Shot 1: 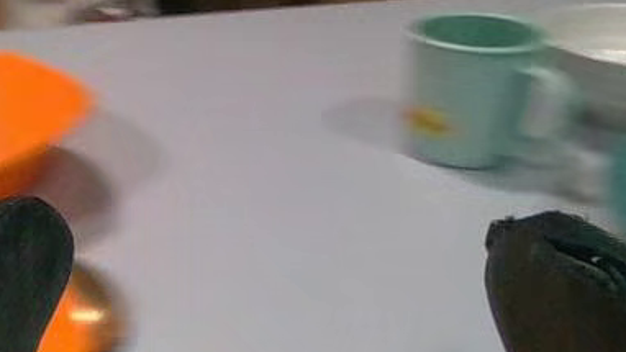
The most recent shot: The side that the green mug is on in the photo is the right.
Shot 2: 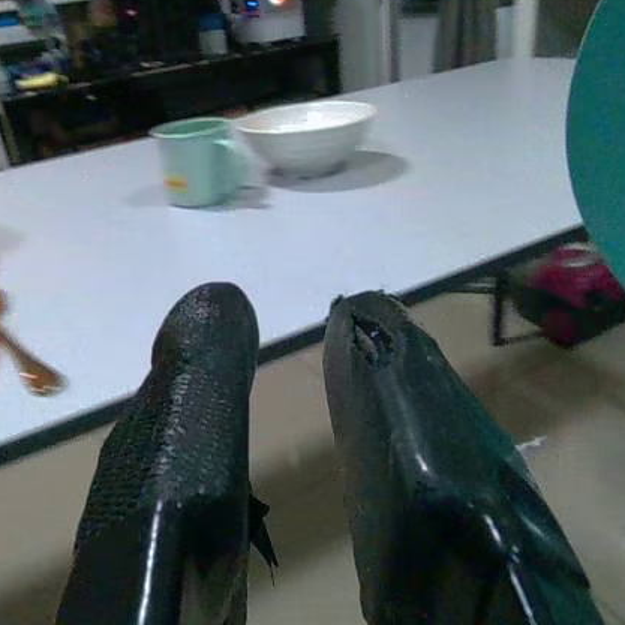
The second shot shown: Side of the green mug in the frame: left.
